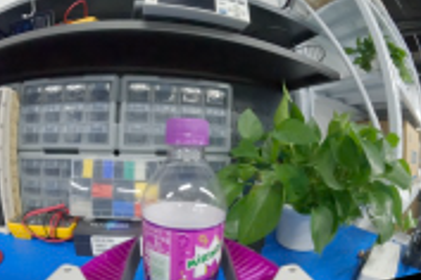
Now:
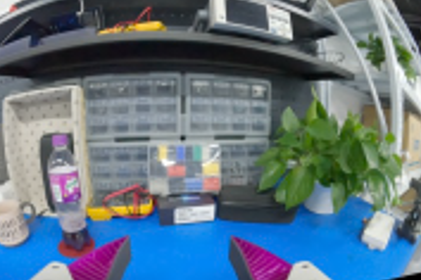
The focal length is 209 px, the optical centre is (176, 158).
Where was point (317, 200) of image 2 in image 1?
[293, 234]
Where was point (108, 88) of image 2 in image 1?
[42, 93]
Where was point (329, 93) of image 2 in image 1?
[312, 108]
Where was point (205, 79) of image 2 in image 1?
[146, 82]
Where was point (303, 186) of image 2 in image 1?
[264, 213]
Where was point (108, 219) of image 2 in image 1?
[28, 238]
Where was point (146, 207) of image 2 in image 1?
[64, 231]
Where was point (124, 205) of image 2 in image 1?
[42, 224]
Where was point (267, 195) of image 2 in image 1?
hidden
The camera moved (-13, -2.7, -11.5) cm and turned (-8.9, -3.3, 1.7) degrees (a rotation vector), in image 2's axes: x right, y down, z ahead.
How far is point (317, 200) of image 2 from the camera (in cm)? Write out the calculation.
Same point in image 1: (293, 234)
Lens distortion: too large to triangulate
Depth by eye ≈ 49.2 cm
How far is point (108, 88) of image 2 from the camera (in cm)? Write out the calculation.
Same point in image 1: (42, 93)
Lens distortion: too large to triangulate
Depth by eye ≈ 52.8 cm
